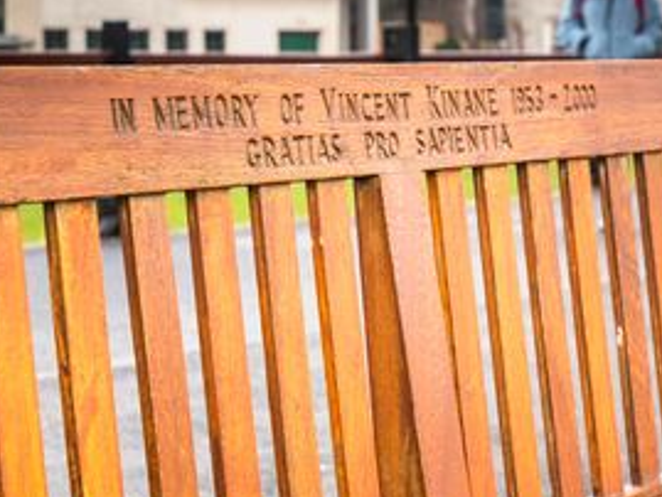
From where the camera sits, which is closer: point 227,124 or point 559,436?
point 227,124

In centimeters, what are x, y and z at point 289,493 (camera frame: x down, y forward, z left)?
(28, 254, 5)

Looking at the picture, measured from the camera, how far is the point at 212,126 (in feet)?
8.00

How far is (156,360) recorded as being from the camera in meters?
2.36

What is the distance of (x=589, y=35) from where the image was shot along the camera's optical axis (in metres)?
13.7

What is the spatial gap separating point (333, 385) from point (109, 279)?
26.8 ft

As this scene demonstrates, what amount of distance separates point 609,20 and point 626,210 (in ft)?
35.3

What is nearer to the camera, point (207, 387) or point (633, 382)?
point (207, 387)

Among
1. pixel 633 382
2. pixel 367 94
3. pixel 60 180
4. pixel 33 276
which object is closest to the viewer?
pixel 60 180

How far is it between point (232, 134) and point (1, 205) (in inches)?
14.1

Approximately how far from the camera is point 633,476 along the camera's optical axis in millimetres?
3196

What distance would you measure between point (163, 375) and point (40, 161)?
0.29 meters

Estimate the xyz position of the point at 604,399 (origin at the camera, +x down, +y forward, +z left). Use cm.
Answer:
(21, 309, -38)

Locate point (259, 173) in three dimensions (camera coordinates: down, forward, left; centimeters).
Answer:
(-8, 251, 8)

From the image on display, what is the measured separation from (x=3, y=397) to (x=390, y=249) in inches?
25.5

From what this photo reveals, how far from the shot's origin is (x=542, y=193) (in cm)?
306

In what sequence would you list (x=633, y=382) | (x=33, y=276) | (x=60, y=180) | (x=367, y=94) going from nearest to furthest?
1. (x=60, y=180)
2. (x=367, y=94)
3. (x=633, y=382)
4. (x=33, y=276)

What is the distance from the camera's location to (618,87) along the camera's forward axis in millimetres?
3151

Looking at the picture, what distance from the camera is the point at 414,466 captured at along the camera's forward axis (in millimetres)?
2666

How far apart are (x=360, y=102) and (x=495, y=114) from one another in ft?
0.99

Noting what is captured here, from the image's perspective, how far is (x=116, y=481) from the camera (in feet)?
7.53

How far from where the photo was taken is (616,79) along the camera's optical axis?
3147 mm

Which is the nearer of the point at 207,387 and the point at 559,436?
the point at 207,387
